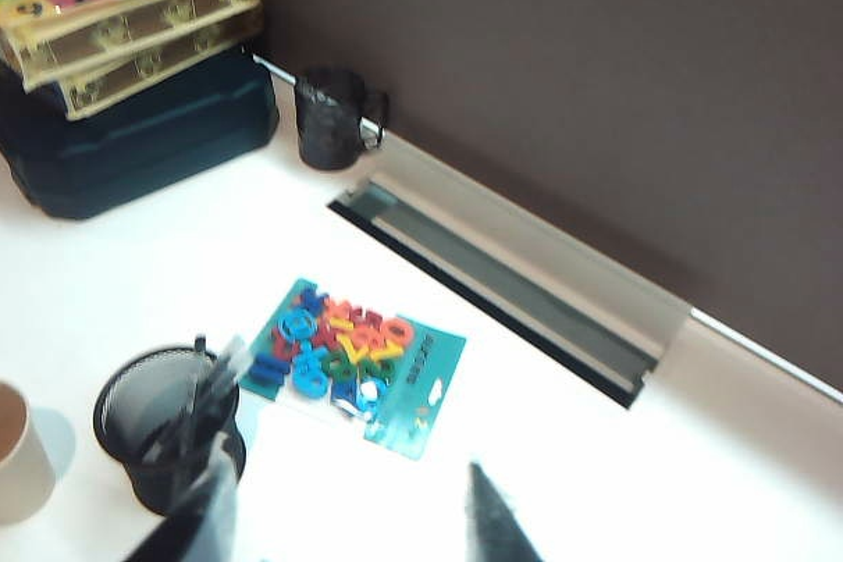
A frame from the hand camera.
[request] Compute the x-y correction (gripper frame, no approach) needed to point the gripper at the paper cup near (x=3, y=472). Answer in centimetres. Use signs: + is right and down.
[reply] (-24.3, 25.1)
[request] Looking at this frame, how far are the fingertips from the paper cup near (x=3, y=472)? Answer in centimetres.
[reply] 39.5
